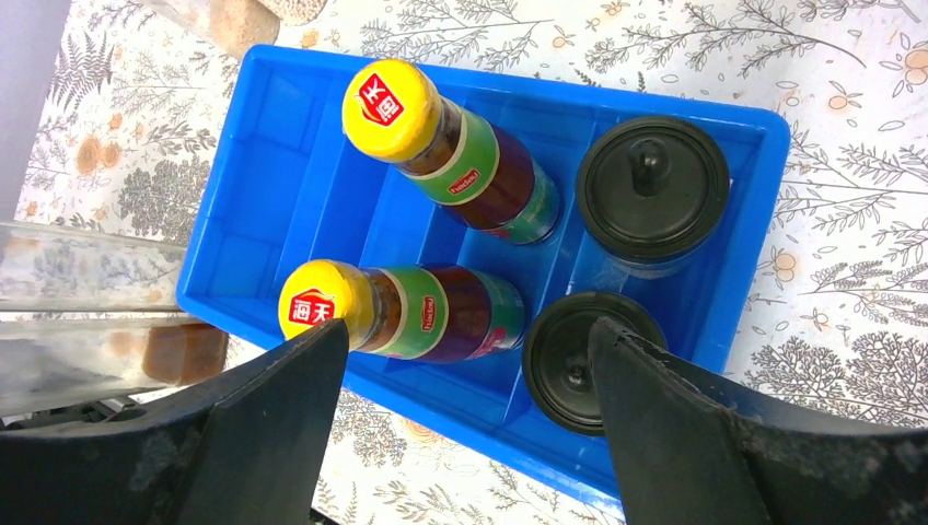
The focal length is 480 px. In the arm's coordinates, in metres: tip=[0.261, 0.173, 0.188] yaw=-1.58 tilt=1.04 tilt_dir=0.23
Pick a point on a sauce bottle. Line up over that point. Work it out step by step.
Sauce bottle: pixel (465, 161)
Spot straight below the gripper: (525, 325)
Gap right in the image ~ -0.011 m
Gap up in the image ~ 0.064 m
Image right, in the arm's axes = (cos(yaw), sin(yaw)) = (cos(-1.58), sin(-1.58)) = (-0.009, -1.000)
Image up, in the arm's axes = (-sin(yaw), cos(yaw)) = (1.000, -0.009)
Move = gap right * image right + gap up * image up = -0.011 * (-0.009, -1.000) + 0.064 * (1.000, -0.009) = (0.064, 0.010) m
Goal = tip + move = (0.261, 0.173) + (0.064, 0.010) = (0.325, 0.183) m
Distance to move = sqrt(0.064**2 + 0.010**2) = 0.065 m
Lined up to begin with (within 0.02 m)? 0.065 >= 0.02, so no
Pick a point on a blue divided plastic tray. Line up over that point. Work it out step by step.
Blue divided plastic tray: pixel (304, 201)
Spot straight below the gripper: (525, 325)
Gap right in the image ~ -0.224 m
Gap up in the image ~ 0.106 m
Image right, in the arm's axes = (cos(yaw), sin(yaw)) = (cos(-1.58), sin(-1.58)) = (-0.009, -1.000)
Image up, in the arm's axes = (-sin(yaw), cos(yaw)) = (1.000, -0.009)
Move = gap right * image right + gap up * image up = -0.224 * (-0.009, -1.000) + 0.106 * (1.000, -0.009) = (0.108, 0.223) m
Goal = tip + move = (0.261, 0.173) + (0.108, 0.223) = (0.369, 0.396) m
Distance to move = sqrt(0.108**2 + 0.223**2) = 0.248 m
Lined up to begin with (within 0.02 m)? 0.248 >= 0.02, so no
